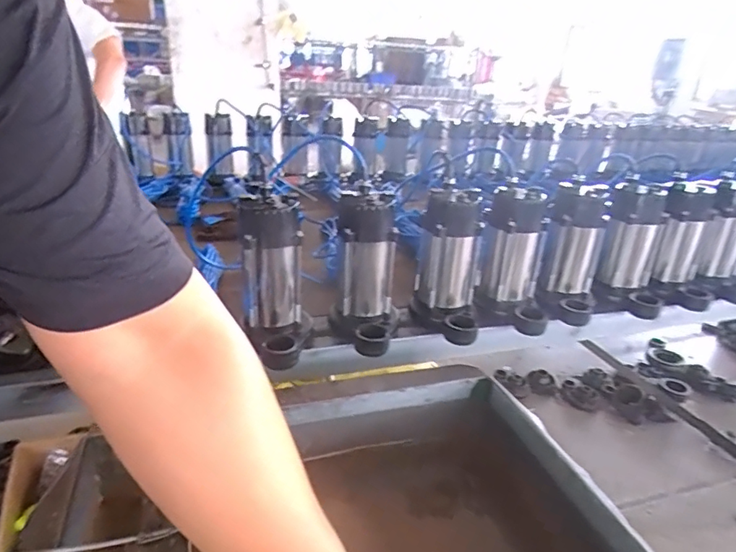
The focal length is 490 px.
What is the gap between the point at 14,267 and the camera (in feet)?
0.779

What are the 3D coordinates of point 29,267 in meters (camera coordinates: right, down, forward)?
(-0.162, -0.004, 0.237)

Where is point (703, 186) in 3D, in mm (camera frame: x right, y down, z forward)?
(662, -176, 973)

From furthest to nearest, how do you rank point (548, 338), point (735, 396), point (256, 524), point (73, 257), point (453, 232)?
point (735, 396), point (548, 338), point (453, 232), point (256, 524), point (73, 257)

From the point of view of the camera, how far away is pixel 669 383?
193.6 cm

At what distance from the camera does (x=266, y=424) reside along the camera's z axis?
316mm

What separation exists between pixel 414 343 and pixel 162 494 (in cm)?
58.0

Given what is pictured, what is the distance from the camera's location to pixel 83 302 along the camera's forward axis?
25.8 cm

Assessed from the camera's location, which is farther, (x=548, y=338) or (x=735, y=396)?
(x=735, y=396)

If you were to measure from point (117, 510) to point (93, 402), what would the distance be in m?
0.431

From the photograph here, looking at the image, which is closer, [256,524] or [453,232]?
[256,524]

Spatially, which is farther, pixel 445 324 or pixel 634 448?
pixel 634 448

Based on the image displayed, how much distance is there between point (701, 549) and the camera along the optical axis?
141.0cm

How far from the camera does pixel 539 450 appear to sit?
25.37 inches

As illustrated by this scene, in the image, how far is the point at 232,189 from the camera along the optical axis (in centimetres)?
157.4

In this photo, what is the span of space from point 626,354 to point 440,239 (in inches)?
70.29

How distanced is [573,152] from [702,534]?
4.653ft

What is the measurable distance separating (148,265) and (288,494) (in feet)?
0.545

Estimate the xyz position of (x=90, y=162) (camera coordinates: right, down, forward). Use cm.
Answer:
(-13.6, -5.6, 24.2)

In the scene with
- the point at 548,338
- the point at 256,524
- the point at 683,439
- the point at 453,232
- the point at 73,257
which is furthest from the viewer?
the point at 683,439

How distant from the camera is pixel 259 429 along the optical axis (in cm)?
30.9

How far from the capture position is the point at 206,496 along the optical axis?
0.291 metres

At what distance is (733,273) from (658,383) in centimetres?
102.9
